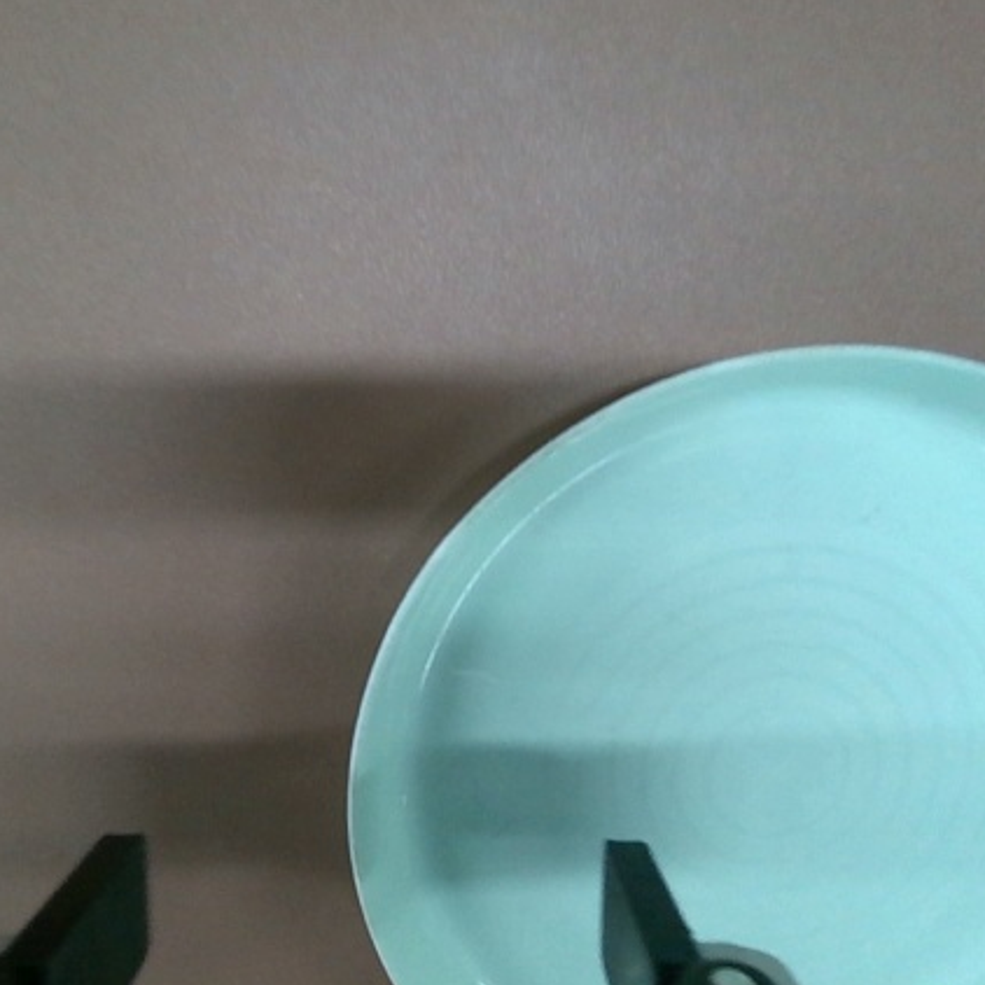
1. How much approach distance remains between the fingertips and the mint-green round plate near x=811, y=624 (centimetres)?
3 cm
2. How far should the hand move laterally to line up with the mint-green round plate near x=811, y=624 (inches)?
Right by 4 in
